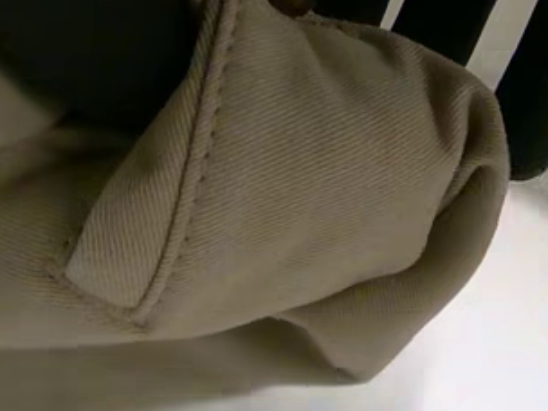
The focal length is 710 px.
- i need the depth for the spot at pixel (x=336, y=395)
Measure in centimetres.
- approximately 28.9 centimetres
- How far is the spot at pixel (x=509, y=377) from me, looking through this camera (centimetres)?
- approximately 34.8 centimetres
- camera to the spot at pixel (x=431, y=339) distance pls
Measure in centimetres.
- approximately 35.0 centimetres
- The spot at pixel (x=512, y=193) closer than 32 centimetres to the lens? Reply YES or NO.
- NO
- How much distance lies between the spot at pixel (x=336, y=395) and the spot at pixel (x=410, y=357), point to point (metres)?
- approximately 0.056 metres
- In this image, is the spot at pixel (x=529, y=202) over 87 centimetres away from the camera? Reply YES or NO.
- NO
